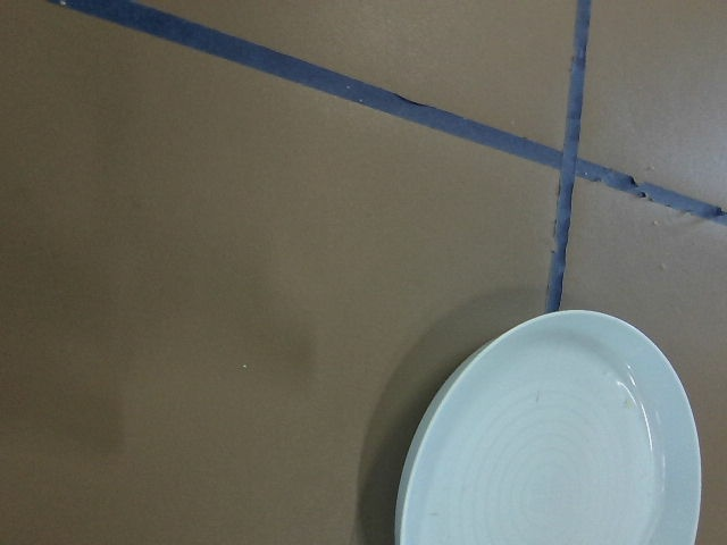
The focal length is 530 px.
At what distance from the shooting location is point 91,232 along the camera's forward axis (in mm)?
181

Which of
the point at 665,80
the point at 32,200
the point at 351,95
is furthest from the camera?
the point at 665,80

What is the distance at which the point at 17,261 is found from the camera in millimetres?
172

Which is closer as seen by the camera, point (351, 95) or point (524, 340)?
point (351, 95)

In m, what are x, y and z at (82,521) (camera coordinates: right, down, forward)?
(-0.096, 0.084, 0.179)

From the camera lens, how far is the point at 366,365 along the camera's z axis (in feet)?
0.741

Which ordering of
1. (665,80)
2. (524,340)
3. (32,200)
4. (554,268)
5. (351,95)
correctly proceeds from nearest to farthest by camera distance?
(32,200)
(351,95)
(524,340)
(554,268)
(665,80)

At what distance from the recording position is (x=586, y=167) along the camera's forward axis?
0.927 ft

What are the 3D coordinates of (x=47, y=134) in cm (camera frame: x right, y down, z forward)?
(-10.6, -4.7, 17.6)

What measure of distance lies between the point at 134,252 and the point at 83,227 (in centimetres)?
1.8

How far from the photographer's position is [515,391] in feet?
0.838

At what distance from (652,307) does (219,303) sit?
244mm

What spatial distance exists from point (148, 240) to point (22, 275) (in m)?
0.041

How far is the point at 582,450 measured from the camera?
0.900 feet

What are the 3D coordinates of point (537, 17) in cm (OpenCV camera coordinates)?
(8.9, -13.2, 26.9)

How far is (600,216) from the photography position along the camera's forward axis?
0.287 meters

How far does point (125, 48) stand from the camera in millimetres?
187

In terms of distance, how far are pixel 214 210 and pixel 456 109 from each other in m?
0.123

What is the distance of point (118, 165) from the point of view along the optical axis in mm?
185

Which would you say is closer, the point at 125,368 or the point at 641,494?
the point at 125,368

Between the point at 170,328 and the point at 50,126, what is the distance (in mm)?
79

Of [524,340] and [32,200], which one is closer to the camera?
[32,200]
